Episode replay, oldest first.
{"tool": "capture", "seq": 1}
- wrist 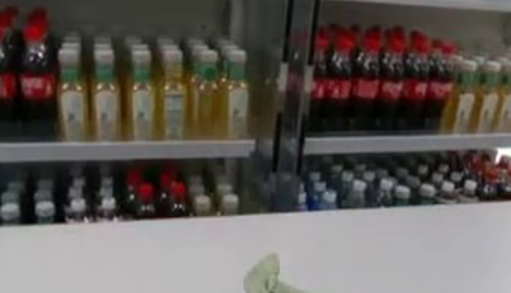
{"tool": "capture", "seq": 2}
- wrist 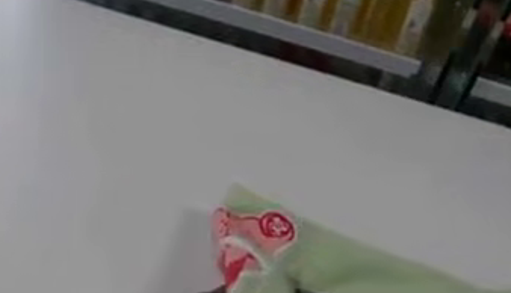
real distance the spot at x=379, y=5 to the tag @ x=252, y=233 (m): 0.93
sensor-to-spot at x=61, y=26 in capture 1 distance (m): 1.27
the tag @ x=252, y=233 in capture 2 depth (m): 0.26
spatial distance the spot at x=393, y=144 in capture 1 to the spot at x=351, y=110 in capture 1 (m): 0.14
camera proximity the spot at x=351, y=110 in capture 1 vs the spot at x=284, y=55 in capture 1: spot at x=284, y=55 in capture 1
